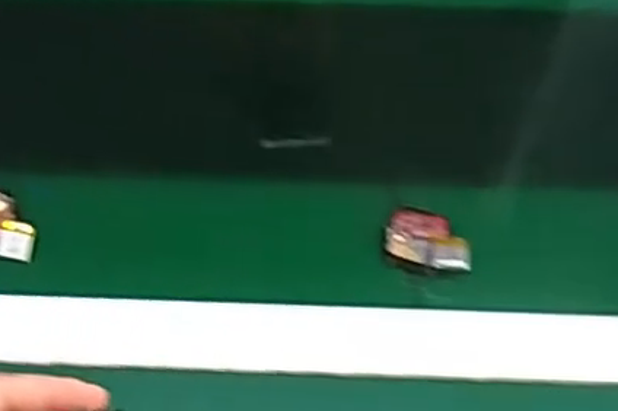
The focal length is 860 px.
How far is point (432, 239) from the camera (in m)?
0.50
